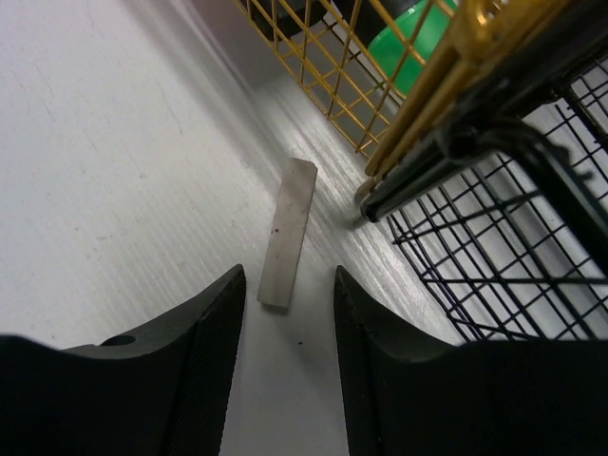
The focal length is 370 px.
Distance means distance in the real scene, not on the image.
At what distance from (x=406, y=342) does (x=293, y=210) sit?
0.088 m

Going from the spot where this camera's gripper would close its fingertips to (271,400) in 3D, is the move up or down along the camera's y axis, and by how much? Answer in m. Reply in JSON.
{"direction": "down", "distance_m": 0.049}

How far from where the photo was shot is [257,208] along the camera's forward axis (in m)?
0.155

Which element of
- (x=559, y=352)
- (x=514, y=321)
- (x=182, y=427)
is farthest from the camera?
(x=514, y=321)

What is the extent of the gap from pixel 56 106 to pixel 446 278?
0.597 ft

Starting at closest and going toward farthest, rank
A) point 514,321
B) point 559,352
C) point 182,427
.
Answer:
1. point 559,352
2. point 182,427
3. point 514,321

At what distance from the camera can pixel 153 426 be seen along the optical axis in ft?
0.206

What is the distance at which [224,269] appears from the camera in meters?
0.152

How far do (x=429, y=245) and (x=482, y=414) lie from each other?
0.406ft

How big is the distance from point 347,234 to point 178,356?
0.096 meters

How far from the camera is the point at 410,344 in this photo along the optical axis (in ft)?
0.245

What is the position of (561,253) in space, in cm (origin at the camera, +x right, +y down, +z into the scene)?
(10.5, 0.8, 15.0)

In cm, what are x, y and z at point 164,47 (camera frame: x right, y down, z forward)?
(-6.2, -8.2, 16.3)

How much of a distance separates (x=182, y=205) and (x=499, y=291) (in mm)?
135

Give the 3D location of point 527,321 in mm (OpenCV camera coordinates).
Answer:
(86, 34, 141)

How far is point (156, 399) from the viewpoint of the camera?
0.197 feet

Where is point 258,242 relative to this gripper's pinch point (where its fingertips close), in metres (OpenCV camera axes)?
(-0.012, -0.013, 0.004)

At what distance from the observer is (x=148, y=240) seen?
0.154 meters

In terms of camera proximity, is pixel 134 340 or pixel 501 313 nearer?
pixel 134 340

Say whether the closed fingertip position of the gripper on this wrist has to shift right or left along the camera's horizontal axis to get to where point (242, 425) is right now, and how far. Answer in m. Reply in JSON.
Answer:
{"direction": "left", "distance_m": 0.018}

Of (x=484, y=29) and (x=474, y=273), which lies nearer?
(x=484, y=29)

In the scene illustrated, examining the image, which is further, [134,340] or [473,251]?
[473,251]

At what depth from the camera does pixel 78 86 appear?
0.161m

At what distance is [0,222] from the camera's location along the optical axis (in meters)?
0.155

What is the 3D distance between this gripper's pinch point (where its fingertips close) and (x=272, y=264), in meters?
0.008

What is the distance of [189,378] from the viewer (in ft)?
0.251

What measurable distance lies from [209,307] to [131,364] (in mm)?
48
